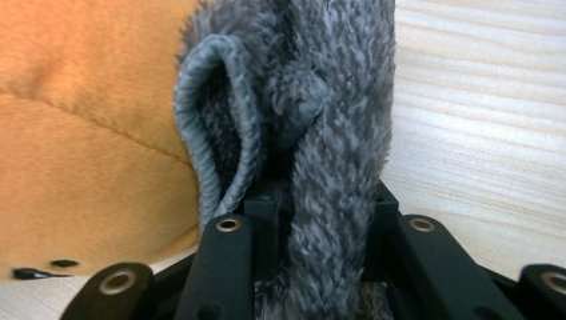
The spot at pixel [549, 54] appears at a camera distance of 14.4 centimetres.
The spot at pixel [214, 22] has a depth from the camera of 7.0 centimetres.
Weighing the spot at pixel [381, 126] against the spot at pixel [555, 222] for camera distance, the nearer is the spot at pixel [381, 126].
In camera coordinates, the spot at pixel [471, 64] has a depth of 14.7 centimetres.
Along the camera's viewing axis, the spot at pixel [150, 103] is 9.2 centimetres out.
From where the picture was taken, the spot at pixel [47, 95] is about 8.4 centimetres away.
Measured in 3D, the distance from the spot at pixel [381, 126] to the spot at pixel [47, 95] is 9.4 centimetres.
